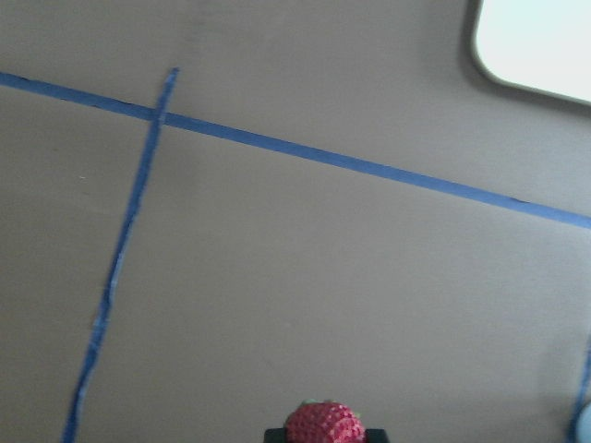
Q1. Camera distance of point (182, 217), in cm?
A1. I'd estimate 33.6 cm.

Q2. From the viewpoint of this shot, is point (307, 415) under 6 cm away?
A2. No.

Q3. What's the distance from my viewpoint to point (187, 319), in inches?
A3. The camera is 13.2 in from point (187, 319).

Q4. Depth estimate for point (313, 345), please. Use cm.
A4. I'd say 35.0 cm.

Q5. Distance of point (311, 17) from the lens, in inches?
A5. Roughly 13.9 in from the viewpoint.

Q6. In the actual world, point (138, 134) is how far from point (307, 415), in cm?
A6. I get 26.8 cm.

